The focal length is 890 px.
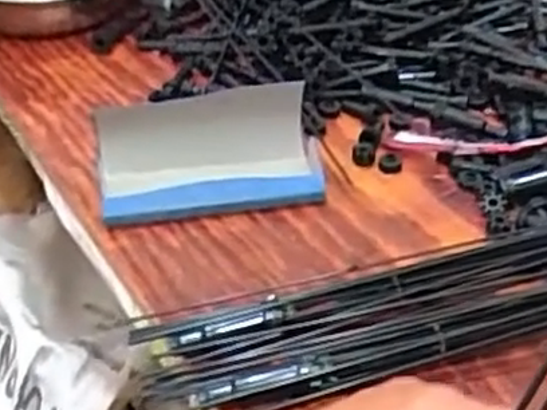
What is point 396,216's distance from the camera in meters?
0.666

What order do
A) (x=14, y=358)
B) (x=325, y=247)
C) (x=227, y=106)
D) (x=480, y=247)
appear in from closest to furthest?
(x=480, y=247), (x=325, y=247), (x=227, y=106), (x=14, y=358)

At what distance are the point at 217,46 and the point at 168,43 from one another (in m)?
0.057

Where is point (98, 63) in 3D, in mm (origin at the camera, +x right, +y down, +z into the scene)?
(-166, -135, 886)

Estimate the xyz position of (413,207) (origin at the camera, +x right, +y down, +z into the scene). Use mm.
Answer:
(106, 1, 673)

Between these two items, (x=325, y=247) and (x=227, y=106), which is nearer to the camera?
(x=325, y=247)

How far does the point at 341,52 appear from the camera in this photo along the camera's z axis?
0.829 meters

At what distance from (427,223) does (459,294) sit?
108 mm

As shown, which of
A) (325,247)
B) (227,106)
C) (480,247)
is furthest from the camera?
(227,106)

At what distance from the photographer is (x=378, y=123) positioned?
76.0cm

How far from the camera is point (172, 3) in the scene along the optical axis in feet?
3.254

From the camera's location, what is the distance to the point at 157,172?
2.376ft

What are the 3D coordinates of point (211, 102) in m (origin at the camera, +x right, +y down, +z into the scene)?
(-0.047, -0.080, 0.706)

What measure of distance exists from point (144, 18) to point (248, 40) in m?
0.164

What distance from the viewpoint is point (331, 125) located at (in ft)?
2.543

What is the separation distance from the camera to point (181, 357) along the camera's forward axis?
551 millimetres

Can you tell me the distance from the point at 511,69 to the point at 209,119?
29.9 cm

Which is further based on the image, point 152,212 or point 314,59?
point 314,59

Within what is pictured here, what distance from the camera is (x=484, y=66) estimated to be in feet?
2.687

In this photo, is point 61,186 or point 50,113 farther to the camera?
point 50,113

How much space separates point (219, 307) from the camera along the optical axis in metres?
0.578

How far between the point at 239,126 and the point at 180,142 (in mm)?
49

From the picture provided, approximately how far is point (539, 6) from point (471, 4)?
0.287 feet
